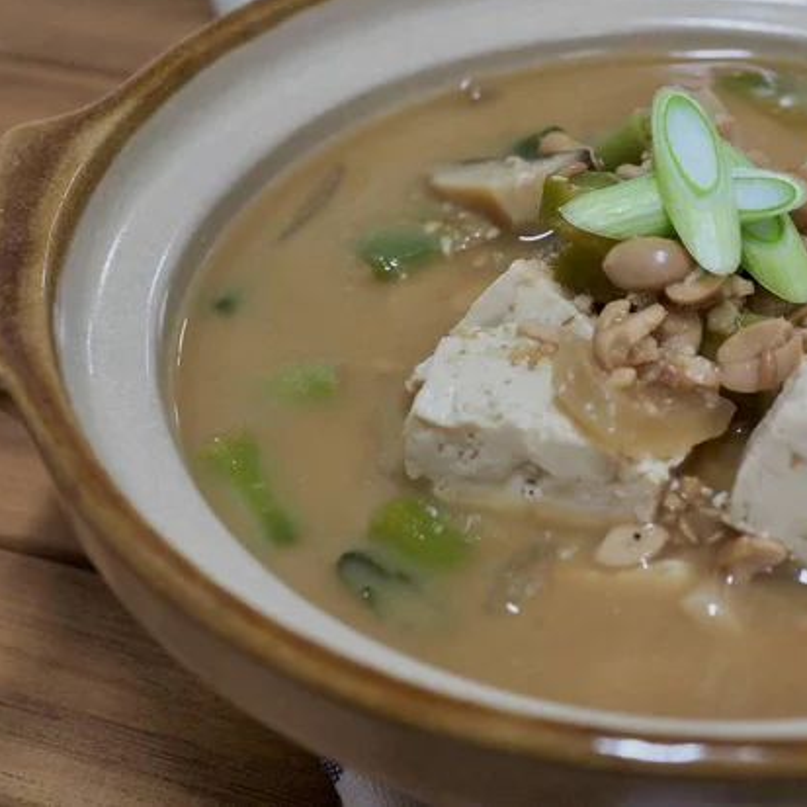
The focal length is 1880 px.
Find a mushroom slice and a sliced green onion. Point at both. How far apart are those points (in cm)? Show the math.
Mushroom slice: at (501, 186), depth ≈ 31.6 cm
Sliced green onion: at (696, 180), depth ≈ 28.9 cm
Difference in the image plane ≈ 3.0 cm
Depth difference = 31.6 − 28.9 = 2.7 cm
Distance = √(difference in the image plane² + depth difference²) = √(3.0² + 2.7²) = 4.0 cm
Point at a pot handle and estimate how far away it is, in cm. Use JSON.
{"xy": [14, 258], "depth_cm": 26.0}
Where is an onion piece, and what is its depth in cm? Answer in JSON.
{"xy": [634, 409], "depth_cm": 26.5}
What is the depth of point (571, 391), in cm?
26.6
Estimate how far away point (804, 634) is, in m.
0.26
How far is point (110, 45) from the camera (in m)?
0.42
